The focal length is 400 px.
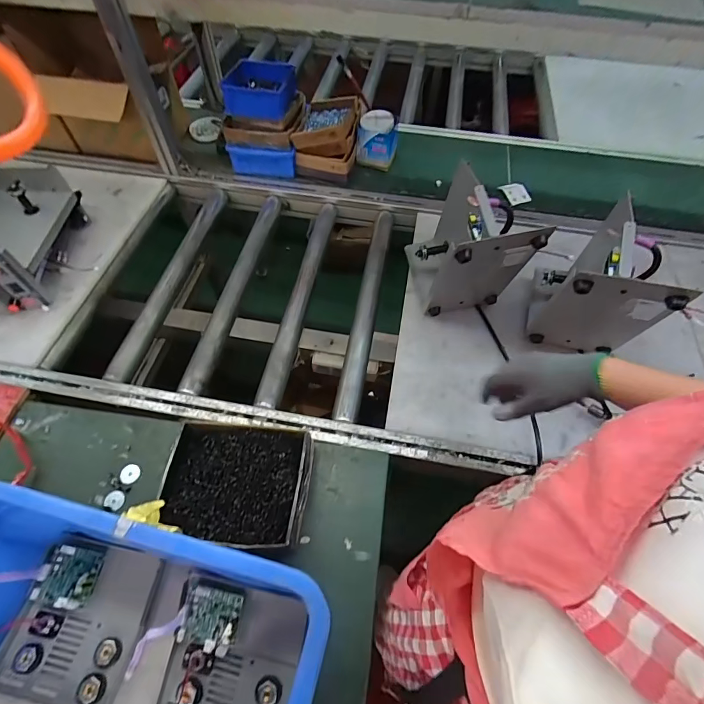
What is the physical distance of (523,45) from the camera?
721 millimetres

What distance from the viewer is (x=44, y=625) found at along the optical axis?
1.684 ft

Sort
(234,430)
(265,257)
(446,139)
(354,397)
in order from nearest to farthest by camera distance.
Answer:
(234,430) → (354,397) → (446,139) → (265,257)

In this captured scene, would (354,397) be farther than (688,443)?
Yes

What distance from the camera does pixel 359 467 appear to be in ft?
2.19

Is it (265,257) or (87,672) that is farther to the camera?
(265,257)

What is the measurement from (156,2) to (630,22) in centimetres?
85.0

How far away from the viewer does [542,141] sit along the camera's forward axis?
1.23 metres

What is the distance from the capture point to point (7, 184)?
79.9 centimetres

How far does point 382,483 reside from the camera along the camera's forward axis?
0.66m

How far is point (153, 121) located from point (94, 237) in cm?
30.6

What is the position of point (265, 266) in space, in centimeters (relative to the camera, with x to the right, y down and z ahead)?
(-40.0, -39.4, 186.4)

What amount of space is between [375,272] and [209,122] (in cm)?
69.0

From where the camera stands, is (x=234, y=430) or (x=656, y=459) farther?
(x=234, y=430)

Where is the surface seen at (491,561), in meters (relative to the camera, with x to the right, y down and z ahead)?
(0.081, 0.121, 0.234)

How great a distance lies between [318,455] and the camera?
2.191 feet

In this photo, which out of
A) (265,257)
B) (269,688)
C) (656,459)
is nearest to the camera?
(656,459)

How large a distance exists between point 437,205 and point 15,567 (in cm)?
107.1

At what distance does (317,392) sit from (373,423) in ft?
0.79

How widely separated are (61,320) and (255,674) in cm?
72.7

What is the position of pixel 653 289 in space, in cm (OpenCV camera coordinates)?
(41.6, -8.7, 55.7)

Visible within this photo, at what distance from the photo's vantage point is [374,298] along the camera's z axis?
0.89 meters

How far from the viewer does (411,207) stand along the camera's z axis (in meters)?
1.05
